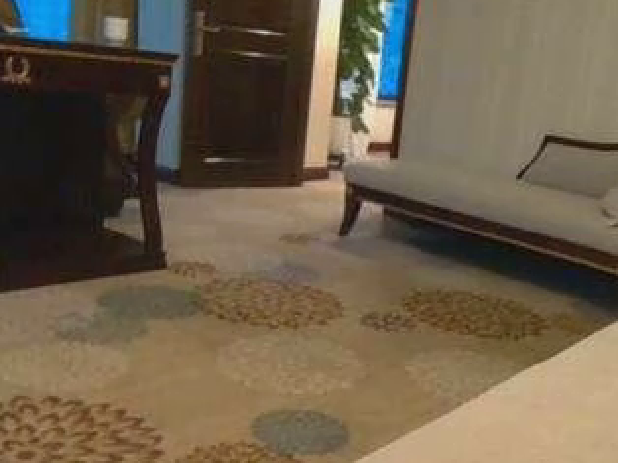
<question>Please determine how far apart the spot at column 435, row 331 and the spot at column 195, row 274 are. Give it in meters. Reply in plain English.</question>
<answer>The direct distance between the spot at column 435, row 331 and the spot at column 195, row 274 works out to 0.974 m.</answer>
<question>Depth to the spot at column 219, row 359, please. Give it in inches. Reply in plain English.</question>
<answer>The z-distance from the camera to the spot at column 219, row 359 is 90.8 in.</answer>
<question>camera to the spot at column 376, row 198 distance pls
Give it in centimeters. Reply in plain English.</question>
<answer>Seen from the camera, the spot at column 376, row 198 lies at a depth of 382.2 cm.</answer>
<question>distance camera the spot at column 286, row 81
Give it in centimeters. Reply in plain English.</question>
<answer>The distance between the lens and the spot at column 286, row 81 is 496.0 cm.</answer>
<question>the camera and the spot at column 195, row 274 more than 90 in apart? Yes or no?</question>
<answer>Yes</answer>
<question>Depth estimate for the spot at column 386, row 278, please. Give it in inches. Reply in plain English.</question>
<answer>The z-distance from the camera to the spot at column 386, row 278 is 129.5 in.</answer>
